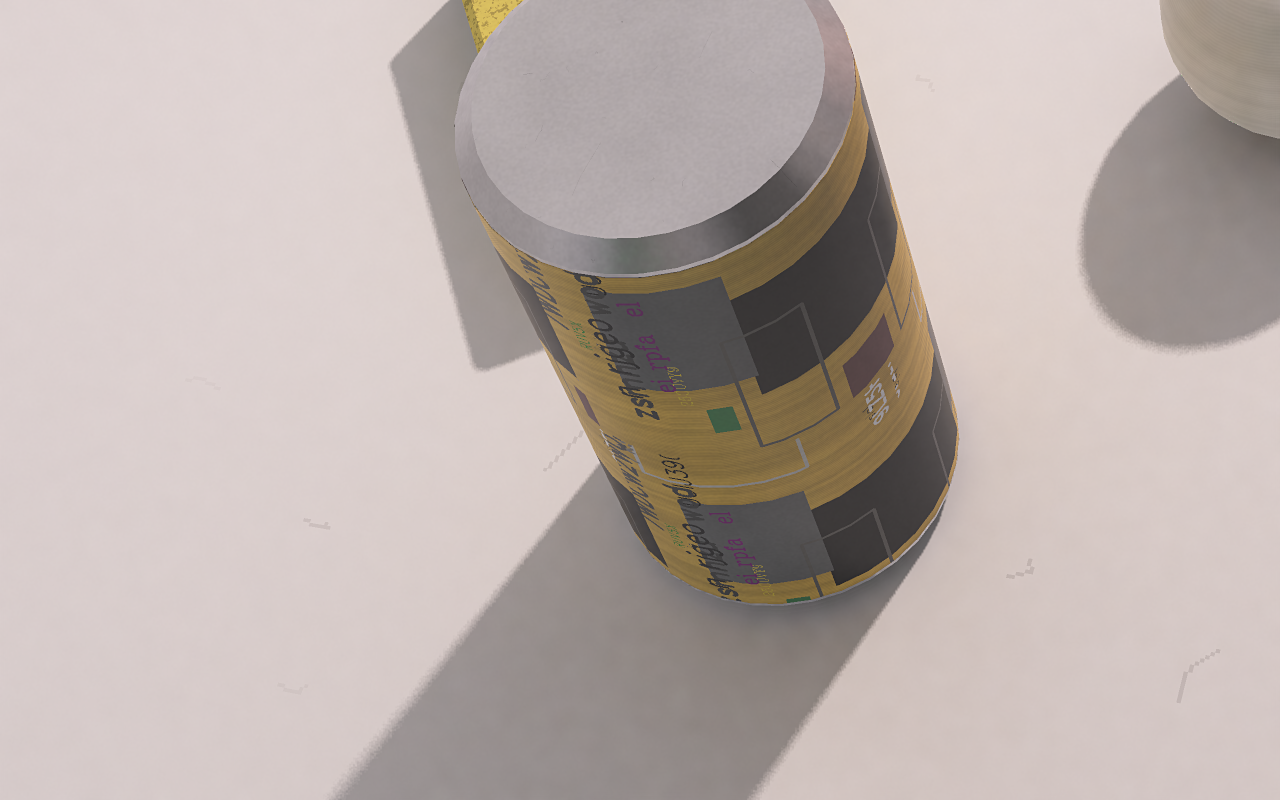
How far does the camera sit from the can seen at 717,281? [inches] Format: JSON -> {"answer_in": 19.2}
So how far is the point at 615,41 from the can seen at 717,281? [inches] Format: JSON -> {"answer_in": 1.8}
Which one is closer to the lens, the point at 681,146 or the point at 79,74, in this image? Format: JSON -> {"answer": "point at 681,146"}
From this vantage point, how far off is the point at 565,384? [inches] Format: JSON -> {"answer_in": 21.2}
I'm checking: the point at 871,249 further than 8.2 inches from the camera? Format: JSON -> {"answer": true}
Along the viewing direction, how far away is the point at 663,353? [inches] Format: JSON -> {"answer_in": 19.8}
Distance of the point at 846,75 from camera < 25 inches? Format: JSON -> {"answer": true}
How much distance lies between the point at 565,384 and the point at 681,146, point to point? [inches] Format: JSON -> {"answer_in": 2.6}
